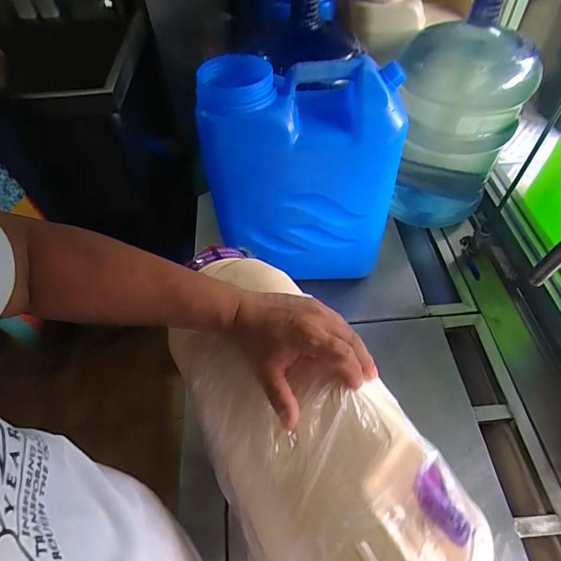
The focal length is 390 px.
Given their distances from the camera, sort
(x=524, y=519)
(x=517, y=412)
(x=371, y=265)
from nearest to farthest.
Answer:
(x=524, y=519) < (x=517, y=412) < (x=371, y=265)

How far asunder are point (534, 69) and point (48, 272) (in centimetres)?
90.3

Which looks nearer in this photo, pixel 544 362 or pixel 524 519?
pixel 524 519

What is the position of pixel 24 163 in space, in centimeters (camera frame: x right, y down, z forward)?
(-84.6, -38.6, 130.3)

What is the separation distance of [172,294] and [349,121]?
41.2 cm

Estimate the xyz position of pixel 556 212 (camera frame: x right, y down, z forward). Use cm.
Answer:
(61.4, -15.2, 87.8)

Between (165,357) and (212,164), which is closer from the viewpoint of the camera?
(212,164)

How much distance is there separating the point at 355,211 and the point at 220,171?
0.825 feet

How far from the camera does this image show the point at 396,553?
30.1cm

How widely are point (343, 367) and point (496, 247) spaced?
79.3 centimetres

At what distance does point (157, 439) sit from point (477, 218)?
1255mm

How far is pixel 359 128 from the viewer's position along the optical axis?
1.980ft

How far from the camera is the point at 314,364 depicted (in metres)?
0.388

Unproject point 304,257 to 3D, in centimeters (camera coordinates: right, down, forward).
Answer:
(4.9, -4.8, 81.1)

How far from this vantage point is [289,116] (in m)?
0.629

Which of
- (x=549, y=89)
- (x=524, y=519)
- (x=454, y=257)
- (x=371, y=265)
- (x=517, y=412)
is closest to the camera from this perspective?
(x=524, y=519)

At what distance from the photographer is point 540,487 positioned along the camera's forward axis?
661 mm

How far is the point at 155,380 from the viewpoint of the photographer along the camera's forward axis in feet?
4.653

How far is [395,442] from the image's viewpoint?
357mm

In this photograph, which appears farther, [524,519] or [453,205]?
[453,205]

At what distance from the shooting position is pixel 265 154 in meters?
0.640

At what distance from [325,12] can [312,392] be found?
3.070ft

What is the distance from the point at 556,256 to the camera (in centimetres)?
21.0
